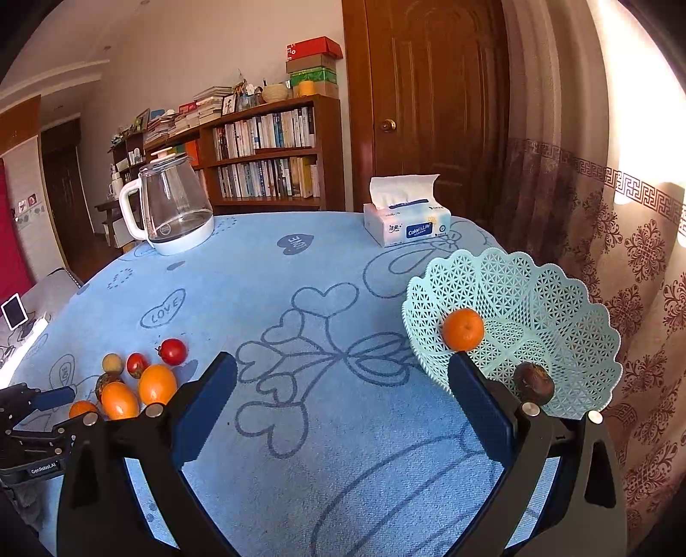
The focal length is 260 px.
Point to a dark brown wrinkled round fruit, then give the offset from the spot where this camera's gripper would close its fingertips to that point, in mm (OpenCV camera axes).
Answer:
[534, 382], offset (148, 42, 22)

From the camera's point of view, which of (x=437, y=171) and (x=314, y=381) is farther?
(x=437, y=171)

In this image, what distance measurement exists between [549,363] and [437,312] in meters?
0.13

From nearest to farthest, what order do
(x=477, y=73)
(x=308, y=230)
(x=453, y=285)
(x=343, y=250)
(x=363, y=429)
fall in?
(x=363, y=429) → (x=453, y=285) → (x=343, y=250) → (x=308, y=230) → (x=477, y=73)

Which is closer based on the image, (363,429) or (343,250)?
(363,429)

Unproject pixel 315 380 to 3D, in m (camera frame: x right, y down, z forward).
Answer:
(-0.021, 0.085, 0.213)

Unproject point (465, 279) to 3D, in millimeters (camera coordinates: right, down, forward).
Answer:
(138, -2, 268)

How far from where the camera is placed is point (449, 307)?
0.836 ft

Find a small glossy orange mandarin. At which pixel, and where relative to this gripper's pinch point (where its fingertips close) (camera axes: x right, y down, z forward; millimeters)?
(463, 328), offset (105, 5, 78)

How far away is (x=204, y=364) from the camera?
0.752ft

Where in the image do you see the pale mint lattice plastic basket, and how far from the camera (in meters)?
[535, 300], 0.239 meters

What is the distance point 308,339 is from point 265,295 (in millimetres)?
98

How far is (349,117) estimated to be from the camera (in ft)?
3.91

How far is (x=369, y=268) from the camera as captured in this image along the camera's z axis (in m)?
0.35

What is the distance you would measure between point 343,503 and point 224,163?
1.67m

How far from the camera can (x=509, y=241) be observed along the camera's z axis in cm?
86.0

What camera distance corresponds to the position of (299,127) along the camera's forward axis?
3.759ft

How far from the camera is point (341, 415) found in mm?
184

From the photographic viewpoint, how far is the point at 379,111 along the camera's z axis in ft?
3.67

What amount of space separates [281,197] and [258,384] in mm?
1329
